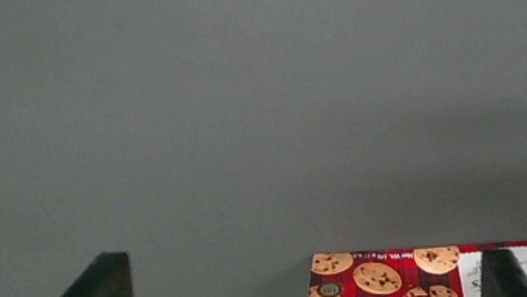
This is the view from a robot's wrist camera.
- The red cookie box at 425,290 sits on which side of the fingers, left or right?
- Hmm, right.
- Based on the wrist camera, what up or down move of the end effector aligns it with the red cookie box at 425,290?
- You need 22.7 centimetres down.
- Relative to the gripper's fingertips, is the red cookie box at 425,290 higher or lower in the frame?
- The red cookie box at 425,290 is lower in the frame.
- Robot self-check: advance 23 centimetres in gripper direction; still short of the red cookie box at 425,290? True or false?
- True.
